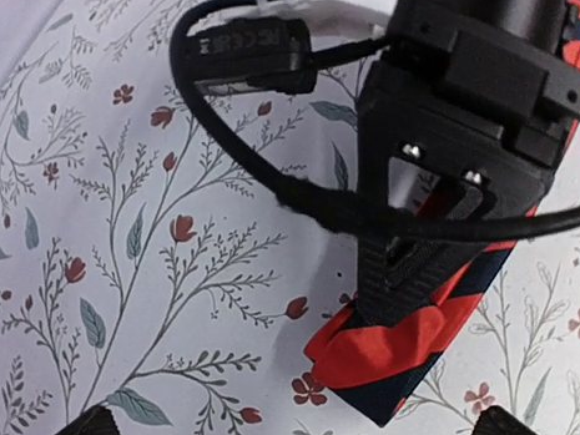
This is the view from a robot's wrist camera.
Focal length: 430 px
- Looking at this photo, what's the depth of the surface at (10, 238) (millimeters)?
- 245 millimeters
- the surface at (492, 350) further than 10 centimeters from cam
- Yes
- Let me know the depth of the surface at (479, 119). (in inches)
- 4.6 inches
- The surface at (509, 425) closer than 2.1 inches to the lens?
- No
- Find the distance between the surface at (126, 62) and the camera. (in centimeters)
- 26.7 centimeters
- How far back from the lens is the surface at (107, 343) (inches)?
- 8.3 inches
